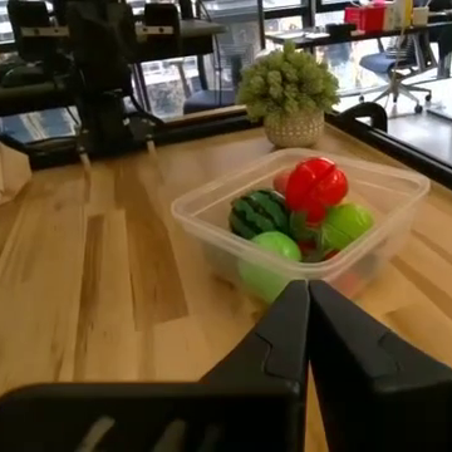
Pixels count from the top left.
**i need the depth for the striped watermelon
Reply in plain English.**
The striped watermelon sits 35 cm from the camera.

**With the gripper opened to 3 cm, will the red tomato at (317, 190) fit between the fingers? (Y/N)**
N.

